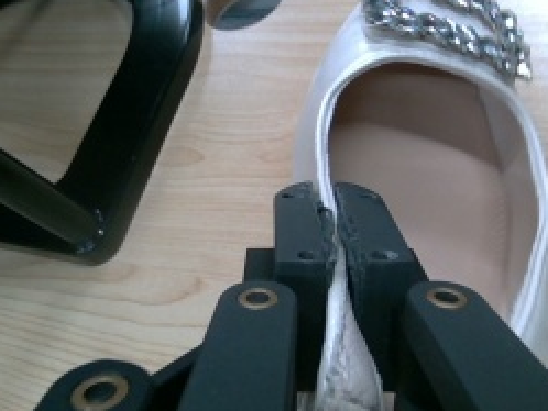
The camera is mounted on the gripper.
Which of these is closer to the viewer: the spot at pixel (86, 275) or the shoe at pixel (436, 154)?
The shoe at pixel (436, 154)
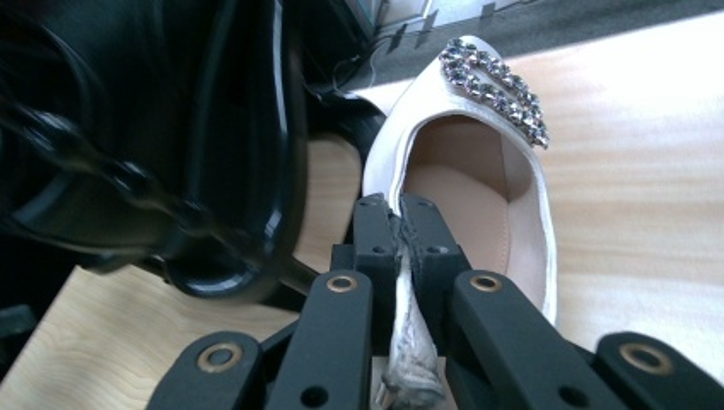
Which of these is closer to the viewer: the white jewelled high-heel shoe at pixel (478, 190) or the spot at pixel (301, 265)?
The white jewelled high-heel shoe at pixel (478, 190)
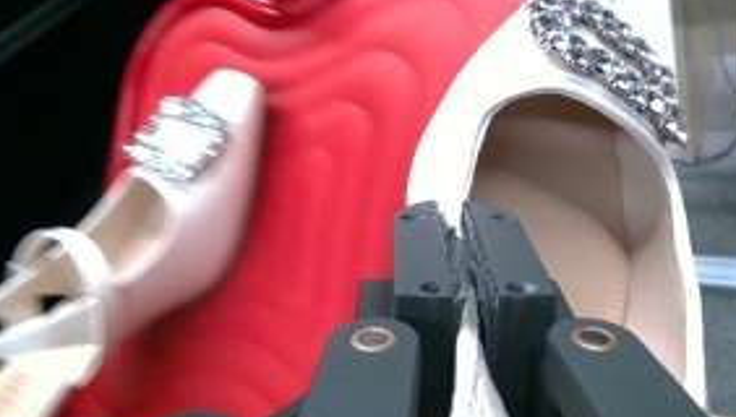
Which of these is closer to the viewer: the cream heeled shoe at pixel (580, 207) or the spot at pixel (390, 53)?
The cream heeled shoe at pixel (580, 207)
